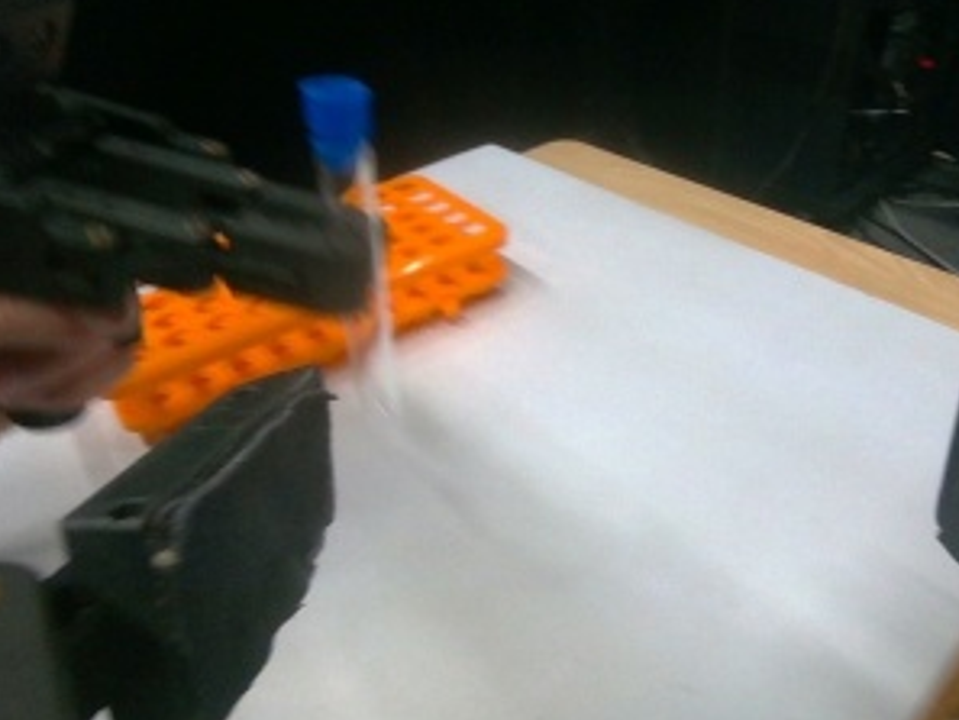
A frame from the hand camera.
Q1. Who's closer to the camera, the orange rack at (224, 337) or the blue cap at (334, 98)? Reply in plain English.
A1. From the camera's viewpoint, the closer of the orange rack at (224, 337) and the blue cap at (334, 98) is the blue cap.

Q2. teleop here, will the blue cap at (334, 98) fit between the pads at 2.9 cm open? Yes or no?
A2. Yes.

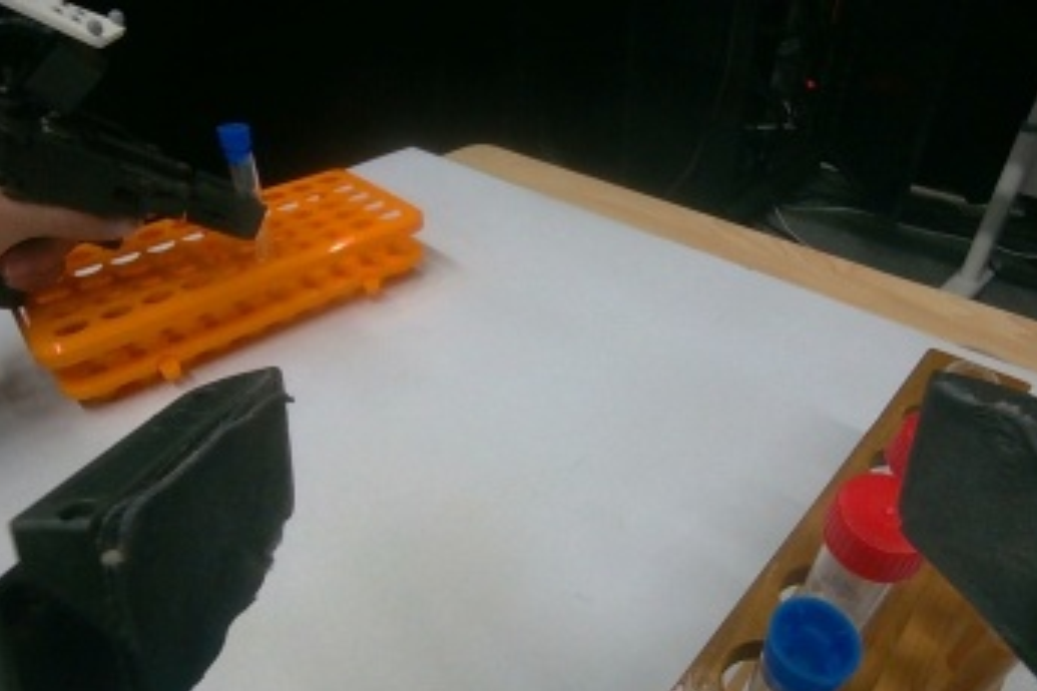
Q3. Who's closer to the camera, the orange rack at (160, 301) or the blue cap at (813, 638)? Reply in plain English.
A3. From the camera's viewpoint, the closer of the orange rack at (160, 301) and the blue cap at (813, 638) is the blue cap.

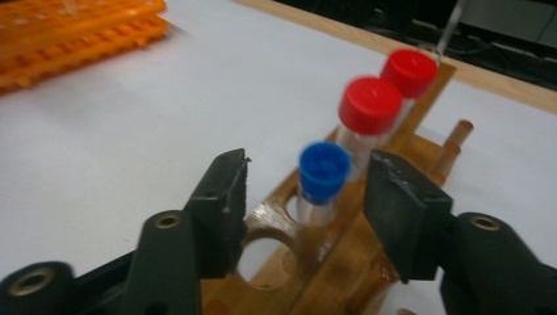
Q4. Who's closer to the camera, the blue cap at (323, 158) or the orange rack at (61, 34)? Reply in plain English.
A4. From the camera's viewpoint, the closer of the blue cap at (323, 158) and the orange rack at (61, 34) is the blue cap.

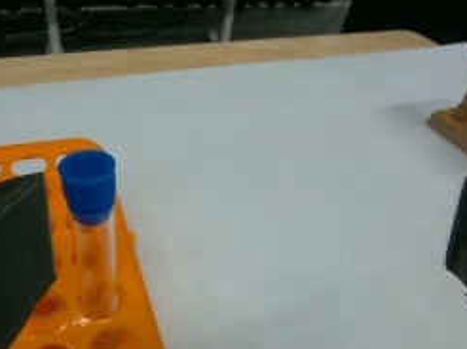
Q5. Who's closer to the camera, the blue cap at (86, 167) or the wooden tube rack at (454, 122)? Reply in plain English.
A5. From the camera's viewpoint, the closer of the blue cap at (86, 167) and the wooden tube rack at (454, 122) is the blue cap.

